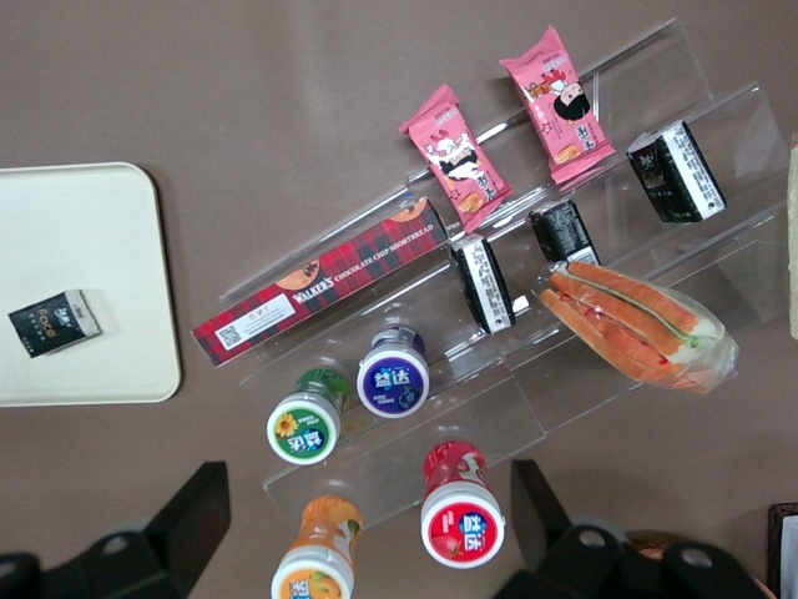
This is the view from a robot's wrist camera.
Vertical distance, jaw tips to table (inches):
14.5
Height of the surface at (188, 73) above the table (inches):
0.0
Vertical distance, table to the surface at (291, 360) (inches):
1.0
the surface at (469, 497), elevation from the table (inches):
9.0
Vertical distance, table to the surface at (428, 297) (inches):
0.9
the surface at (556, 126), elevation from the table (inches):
2.6
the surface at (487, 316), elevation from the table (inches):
5.6
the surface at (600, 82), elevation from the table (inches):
0.0
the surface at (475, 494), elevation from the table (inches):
8.9
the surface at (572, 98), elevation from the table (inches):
2.6
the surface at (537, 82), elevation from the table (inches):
2.7
